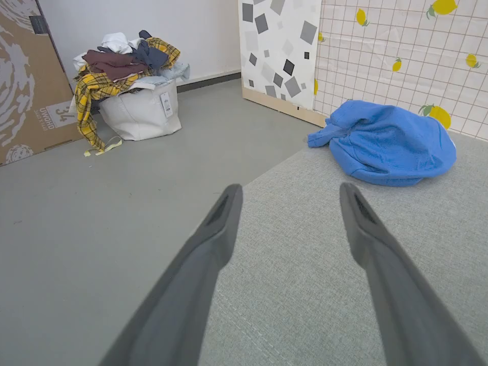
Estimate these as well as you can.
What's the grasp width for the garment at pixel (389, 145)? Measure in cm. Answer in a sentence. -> A gripper closing on the garment at pixel (389, 145) needs an opening of about 10.4 cm.
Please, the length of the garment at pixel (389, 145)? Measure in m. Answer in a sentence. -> In real life, the garment at pixel (389, 145) is about 0.180 m long.
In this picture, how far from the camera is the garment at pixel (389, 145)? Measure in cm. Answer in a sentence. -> The distance between the lens and the garment at pixel (389, 145) is 32.6 cm.
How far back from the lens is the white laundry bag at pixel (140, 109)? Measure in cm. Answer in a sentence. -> Looking through the camera, the white laundry bag at pixel (140, 109) is about 112.3 cm away.
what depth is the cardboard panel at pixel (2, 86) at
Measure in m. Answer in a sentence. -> Along the camera's viewing axis, the cardboard panel at pixel (2, 86) is 0.913 m out.
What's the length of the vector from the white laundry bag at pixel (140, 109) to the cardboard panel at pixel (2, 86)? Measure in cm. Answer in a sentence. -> The real-world distance between the white laundry bag at pixel (140, 109) and the cardboard panel at pixel (2, 86) is approximately 49.6 cm.
